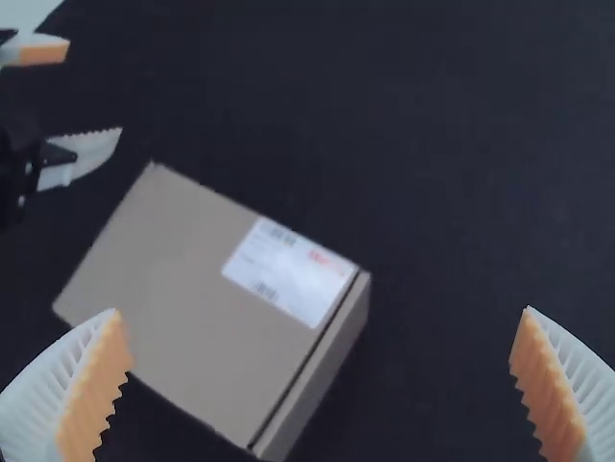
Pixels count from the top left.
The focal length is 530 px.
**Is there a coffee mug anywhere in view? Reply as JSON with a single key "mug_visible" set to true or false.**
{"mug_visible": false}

**How far off is the white label @ [288, 274] from the spot at pixel [593, 247]? A rough figure will do.**
27 centimetres

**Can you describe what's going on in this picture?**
A brown cardboard box with a white printed label lies on a dark, plain surface. Pale ridged gripper fingers with orange inner pads reach in from the lower left and lower right. At the upper left, parts of what looks like another gripper with similar pale fingers are visible.

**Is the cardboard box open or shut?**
The cardboard box is shut.

**Which is at a greater distance from the camera, the white label @ [288, 274] or the spot at pixel [64, 191]?**
the spot at pixel [64, 191]

